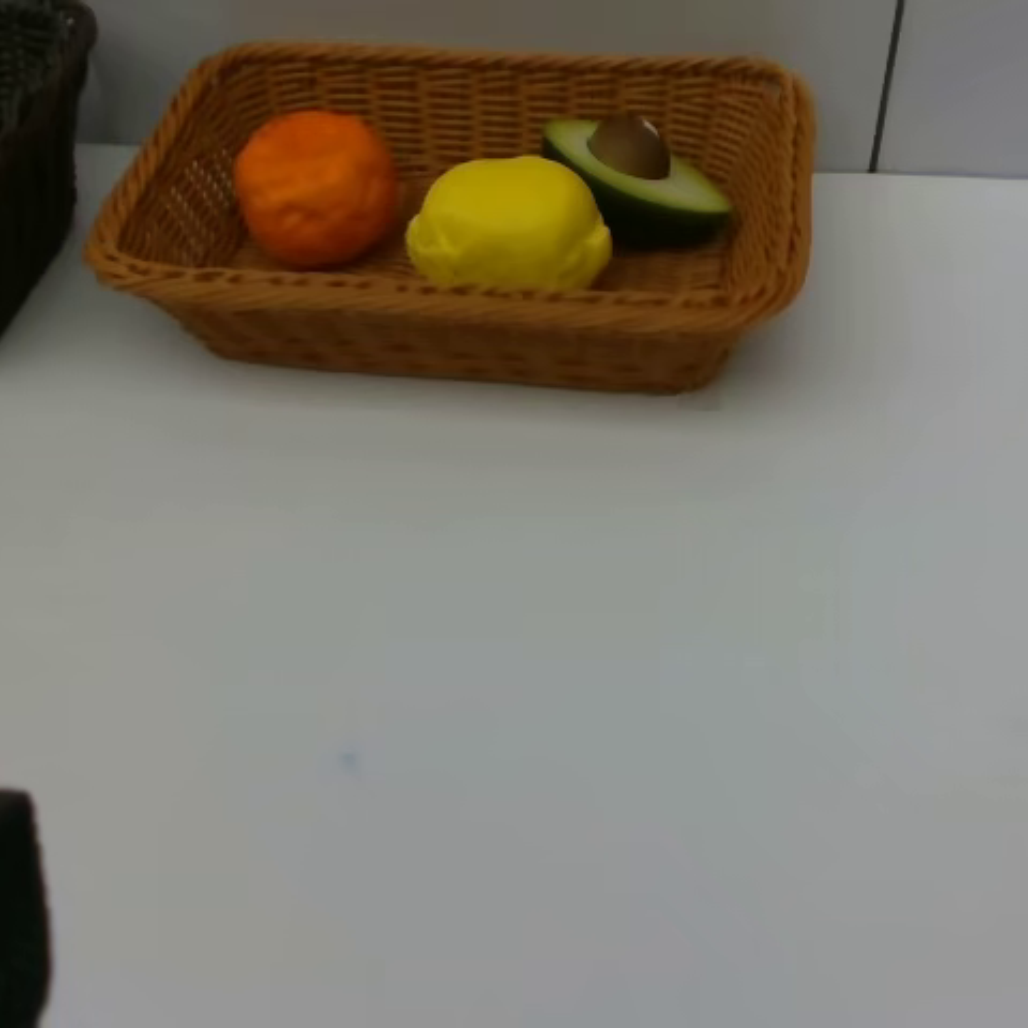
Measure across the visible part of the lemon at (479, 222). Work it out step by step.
Actual size ≈ 8.1 cm
Edges: (412, 222), (602, 222)
Size in the image = 602 − 412 = 190 px
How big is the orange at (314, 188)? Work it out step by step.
Actual size ≈ 7.0 cm
Edges: (241, 205), (394, 171)
Size in the image = √((394 − 241)² + (205 − 171)²) = 157 px
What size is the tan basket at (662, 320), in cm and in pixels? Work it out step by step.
Actual size ≈ 29.4 cm
Edges: (105, 205), (809, 229)
Size in the image = √((809 − 105)² + (229 − 205)²) = 704 px
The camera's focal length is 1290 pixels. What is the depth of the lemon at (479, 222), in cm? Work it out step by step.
Distance = focal length × actual size / size in the image = 1290 × 8.1 / 190 = 55.0 cm
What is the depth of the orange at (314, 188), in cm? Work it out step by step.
Distance = focal length × actual size / size in the image = 1290 × 7.0 / 157 = 57.5 cm
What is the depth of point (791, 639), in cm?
46.1
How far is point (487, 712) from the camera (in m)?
0.45
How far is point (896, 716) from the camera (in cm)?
43.6
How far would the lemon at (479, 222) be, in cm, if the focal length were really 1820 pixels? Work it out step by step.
Distance = focal length × actual size / size in the image = 1820 × 8.1 / 190 = 77.6 cm
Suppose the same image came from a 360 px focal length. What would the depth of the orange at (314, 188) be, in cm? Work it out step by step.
Distance = focal length × actual size / size in the image = 360 × 7.0 / 157 = 16.1 cm
